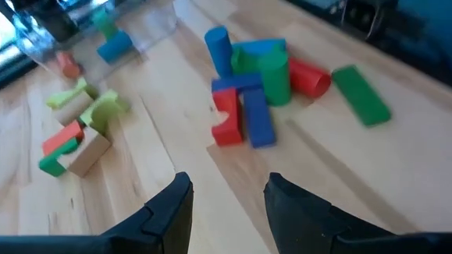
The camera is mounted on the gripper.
Straight-line range from the fingertips to the blue cylinder at pixel (216, 38): 0.243 m.
From the hand's current position, the red cylinder at pixel (310, 78) is to the right.
The axial distance from the jaws to the red cylinder at pixel (310, 78) is 0.182 m.
The distance from the camera to the red arch block at pixel (226, 132) is 0.269 m.
In the gripper's frame, the red cylinder at pixel (310, 78) sits relative to its pointing line, up or down, at 0.028 m up.
